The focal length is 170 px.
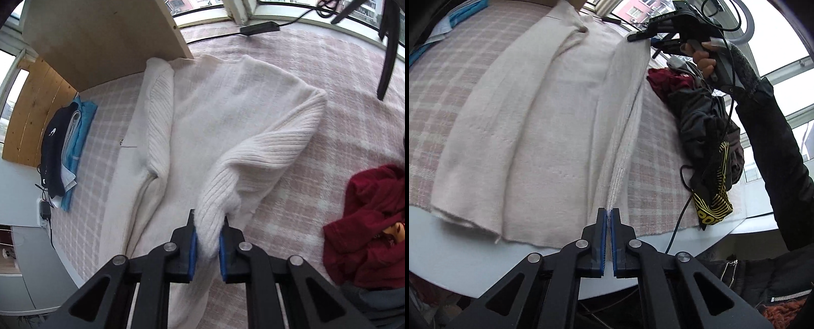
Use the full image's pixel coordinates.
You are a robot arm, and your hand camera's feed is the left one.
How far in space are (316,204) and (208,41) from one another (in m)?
0.289

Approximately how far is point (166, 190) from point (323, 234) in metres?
0.187

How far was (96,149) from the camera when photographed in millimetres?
303

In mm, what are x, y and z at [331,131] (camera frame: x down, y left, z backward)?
(-36, -137, -139)

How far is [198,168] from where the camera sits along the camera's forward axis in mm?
195

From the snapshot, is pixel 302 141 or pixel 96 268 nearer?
pixel 302 141

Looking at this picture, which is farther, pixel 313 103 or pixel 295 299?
pixel 313 103

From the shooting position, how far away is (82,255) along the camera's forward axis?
27.7 cm

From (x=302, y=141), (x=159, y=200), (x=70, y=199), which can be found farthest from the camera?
(x=70, y=199)

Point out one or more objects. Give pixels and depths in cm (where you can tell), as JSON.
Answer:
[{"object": "wooden board", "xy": [103, 29]}, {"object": "sweater", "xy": [234, 119], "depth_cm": 18.8}, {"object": "crumpled red garment", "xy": [371, 220]}]

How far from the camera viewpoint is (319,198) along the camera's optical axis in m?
0.133

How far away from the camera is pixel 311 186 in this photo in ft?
0.458

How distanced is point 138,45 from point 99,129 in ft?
0.641

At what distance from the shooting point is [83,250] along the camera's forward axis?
277mm

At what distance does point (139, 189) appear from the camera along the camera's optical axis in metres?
0.204

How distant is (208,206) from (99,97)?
42.0 cm

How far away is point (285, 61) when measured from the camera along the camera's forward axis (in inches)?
6.86

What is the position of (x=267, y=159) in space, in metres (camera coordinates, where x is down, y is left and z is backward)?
(-0.004, -0.049, -0.122)
